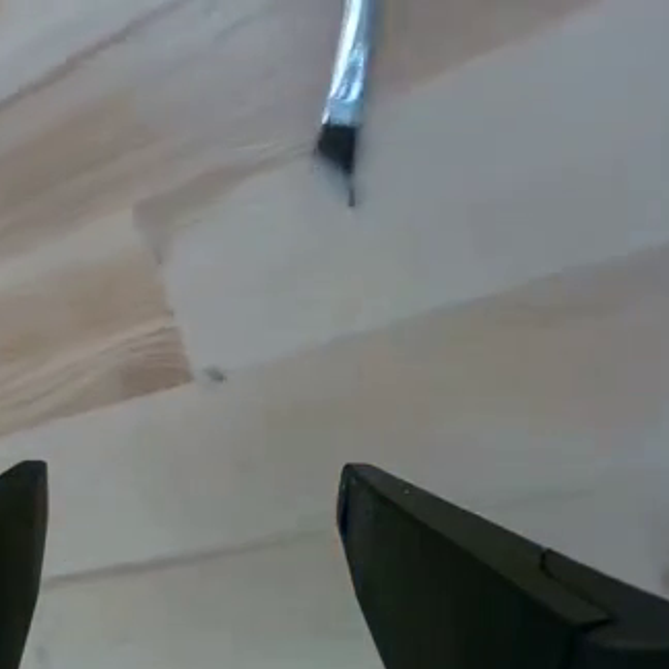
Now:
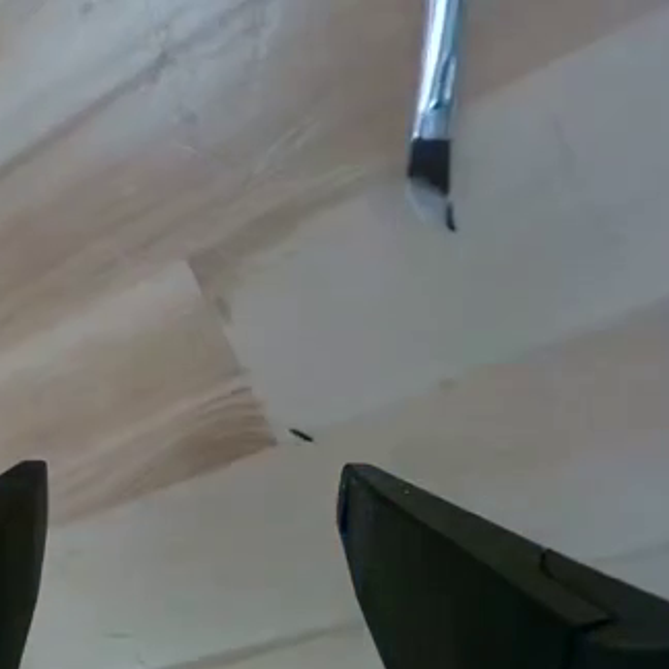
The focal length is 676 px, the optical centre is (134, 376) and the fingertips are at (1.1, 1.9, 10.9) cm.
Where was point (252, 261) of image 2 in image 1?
[190, 215]
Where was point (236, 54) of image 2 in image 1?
[194, 29]
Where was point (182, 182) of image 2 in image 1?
[140, 138]
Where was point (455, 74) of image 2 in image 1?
[364, 69]
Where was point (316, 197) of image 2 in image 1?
[250, 162]
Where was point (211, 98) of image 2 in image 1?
[171, 64]
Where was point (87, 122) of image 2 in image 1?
[71, 73]
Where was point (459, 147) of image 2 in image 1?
[365, 134]
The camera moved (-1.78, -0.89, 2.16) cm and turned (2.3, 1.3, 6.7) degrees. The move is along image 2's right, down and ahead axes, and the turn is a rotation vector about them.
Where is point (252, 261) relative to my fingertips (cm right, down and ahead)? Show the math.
In image 1: (190, 215)
Lens distortion: small
Without the rotation = (190, 215) rotated by (-2.3, -1.3, -6.7) degrees = (157, 239)
Parallax in x = 157 − 252 = -95 px
Pixels from centre = 157 − 134 = 23 px
Depth = (focal length × move right − pixels from centre × move ahead) / parallax = (676 × (-1.78) − 23 × 2.16) / (-95) = (-1203.28 − 49.68) / (-95) = -1252.96 / (-95) = 13.2 cm
Right of the camera = (x − centre x) × depth / focal length = (252 − 134) × 13.2 / 676 = 2.3 cm
Down from the camera = (y − centre y) × depth / focal length = (261 − 376) × 13.2 / 676 = -2.2 cm
From the fingertips = (right, down, depth) − fingertips = (2.3, -2.2, 13.2) − (1.1, 1.9, 10.9) = (1.2, -4.1, 2.3) cm
Between the fingers? no
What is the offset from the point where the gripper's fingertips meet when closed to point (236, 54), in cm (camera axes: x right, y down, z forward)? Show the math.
In image 1: (194, 29)
Lens distortion: small
Without the rotation = (194, 29) rotated by (-2.3, -1.3, -6.7) degrees = (139, 59)
Parallax in x = 139 − 236 = -97 px
Pixels from centre = 139 − 134 = 5 px
Depth = (focal length × move right − pixels from centre × move ahead) / parallax = (676 × (-1.78) − 5 × 2.16) / (-97) = (-1203.28 − 10.8) / (-97) = -1214.08 / (-97) = 12.5 cm
Right of the camera = (x − centre x) × depth / focal length = (236 − 134) × 12.5 / 676 = 1.9 cm
Down from the camera = (y − centre y) × depth / focal length = (54 − 376) × 12.5 / 676 = -6.0 cm
From the fingertips = (right, down, depth) − fingertips = (1.9, -6.0, 12.5) − (1.1, 1.9, 10.9) = (0.8, -7.9, 1.6) cm
Between the fingers? no
